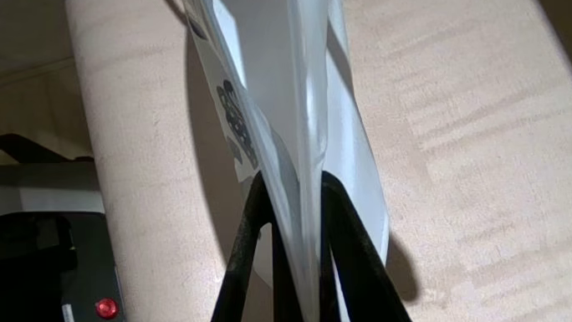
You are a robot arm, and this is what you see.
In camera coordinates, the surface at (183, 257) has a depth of 20.4 cm.
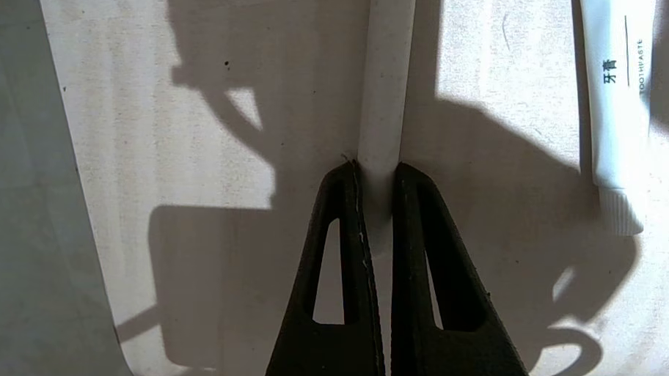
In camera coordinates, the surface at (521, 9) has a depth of 12.3 cm.
